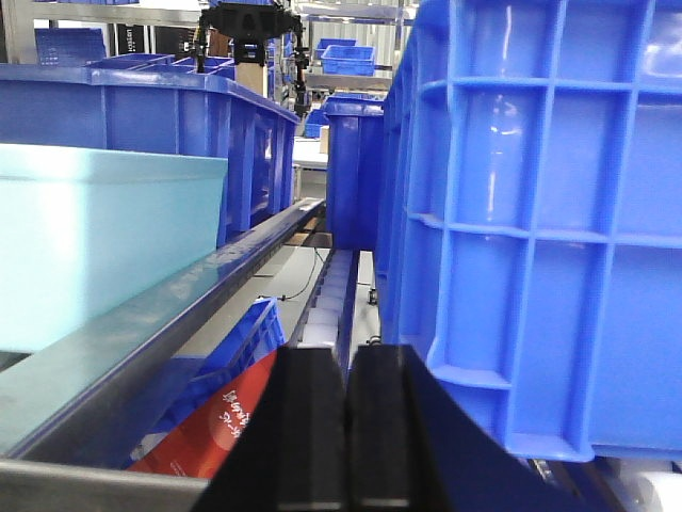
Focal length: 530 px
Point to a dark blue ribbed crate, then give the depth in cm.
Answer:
(544,224), 19.4 cm
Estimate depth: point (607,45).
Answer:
About 18.4 cm.
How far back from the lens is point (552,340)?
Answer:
About 20.4 cm.
